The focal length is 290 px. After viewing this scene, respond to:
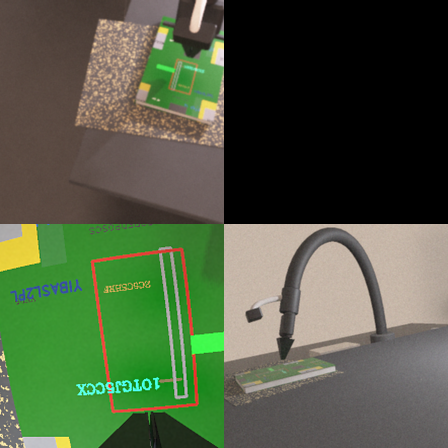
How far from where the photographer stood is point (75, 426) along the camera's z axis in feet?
0.467

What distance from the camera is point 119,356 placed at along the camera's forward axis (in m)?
0.133

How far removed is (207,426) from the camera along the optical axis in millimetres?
131

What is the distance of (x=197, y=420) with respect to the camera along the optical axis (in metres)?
0.132
